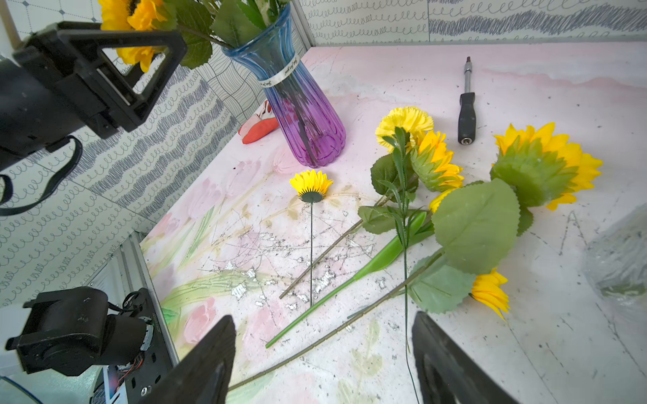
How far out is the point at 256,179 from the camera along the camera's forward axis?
48.9 cm

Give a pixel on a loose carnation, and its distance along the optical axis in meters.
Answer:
(404, 122), 0.311 meters

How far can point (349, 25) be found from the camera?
0.599 m

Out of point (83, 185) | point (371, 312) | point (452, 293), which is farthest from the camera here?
point (83, 185)

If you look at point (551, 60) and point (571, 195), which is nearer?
point (571, 195)

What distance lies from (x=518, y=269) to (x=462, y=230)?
8.0cm

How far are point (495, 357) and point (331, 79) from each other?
1.832 ft

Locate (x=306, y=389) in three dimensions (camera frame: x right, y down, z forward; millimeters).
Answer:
(-15, 205, 258)

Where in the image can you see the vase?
[304, 119]

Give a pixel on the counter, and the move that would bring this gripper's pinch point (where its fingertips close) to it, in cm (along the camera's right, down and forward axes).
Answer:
(525,88), offset (30.0, -20.0, 23.6)

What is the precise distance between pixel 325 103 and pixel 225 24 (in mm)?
166

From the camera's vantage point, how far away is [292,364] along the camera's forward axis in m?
0.277

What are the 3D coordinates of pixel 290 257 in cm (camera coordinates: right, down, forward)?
(-4.6, 8.7, 35.5)

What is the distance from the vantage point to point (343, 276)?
30.5 cm

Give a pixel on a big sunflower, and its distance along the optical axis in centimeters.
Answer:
(546, 164), 20.7 centimeters

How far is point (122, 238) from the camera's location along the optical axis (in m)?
0.586

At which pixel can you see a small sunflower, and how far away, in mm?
(312, 183), 357 mm

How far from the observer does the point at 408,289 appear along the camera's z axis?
24.6cm

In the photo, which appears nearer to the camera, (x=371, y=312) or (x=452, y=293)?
(x=452, y=293)

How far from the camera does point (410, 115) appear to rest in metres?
0.304

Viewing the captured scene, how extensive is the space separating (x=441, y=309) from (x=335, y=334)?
126 mm

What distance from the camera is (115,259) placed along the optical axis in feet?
1.842
